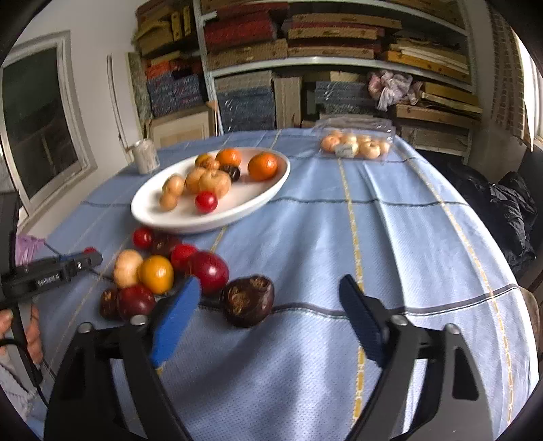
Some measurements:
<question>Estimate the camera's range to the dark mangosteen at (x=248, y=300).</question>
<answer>~152 millimeters</answer>
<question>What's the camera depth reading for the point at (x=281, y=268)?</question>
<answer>~197 millimeters</answer>
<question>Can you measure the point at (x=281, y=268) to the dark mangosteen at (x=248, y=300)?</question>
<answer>~56 millimeters</answer>
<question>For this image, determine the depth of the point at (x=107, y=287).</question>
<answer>~193 millimeters</answer>
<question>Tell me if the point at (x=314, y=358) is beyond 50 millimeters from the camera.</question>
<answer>yes</answer>
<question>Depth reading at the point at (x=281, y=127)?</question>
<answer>~1300 millimeters</answer>
